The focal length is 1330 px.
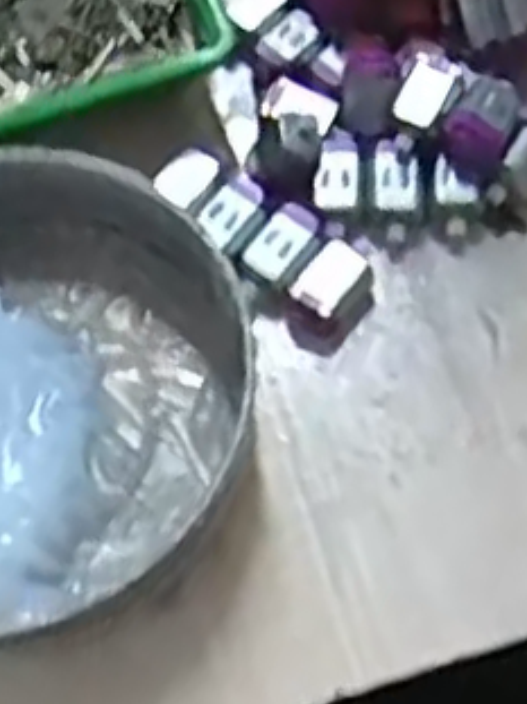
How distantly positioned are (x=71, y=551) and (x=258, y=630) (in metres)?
0.058

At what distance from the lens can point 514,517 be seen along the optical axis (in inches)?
15.71

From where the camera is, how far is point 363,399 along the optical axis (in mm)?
409

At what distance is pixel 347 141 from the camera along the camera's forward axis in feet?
1.429

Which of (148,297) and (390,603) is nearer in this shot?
(390,603)

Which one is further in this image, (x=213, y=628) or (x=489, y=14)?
(x=489, y=14)

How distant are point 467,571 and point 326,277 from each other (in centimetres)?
9.9

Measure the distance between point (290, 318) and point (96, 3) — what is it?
128 mm

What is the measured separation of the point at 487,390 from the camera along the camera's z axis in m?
0.412

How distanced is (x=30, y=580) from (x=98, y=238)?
0.110 m

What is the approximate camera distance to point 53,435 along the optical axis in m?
0.399

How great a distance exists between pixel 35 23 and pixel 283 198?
0.337 feet

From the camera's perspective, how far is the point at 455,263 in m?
0.430

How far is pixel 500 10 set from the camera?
441mm

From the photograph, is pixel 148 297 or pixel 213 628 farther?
pixel 148 297

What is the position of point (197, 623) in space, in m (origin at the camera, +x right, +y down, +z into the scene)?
(-0.018, 0.075, 0.389)

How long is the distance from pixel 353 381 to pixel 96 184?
0.099 metres

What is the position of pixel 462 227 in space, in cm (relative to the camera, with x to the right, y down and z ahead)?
(6.5, -4.0, 43.0)

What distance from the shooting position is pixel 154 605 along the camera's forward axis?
0.390 m

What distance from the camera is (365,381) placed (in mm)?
411

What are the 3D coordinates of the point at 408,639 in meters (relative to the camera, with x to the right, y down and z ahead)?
(0.041, 0.079, 0.384)
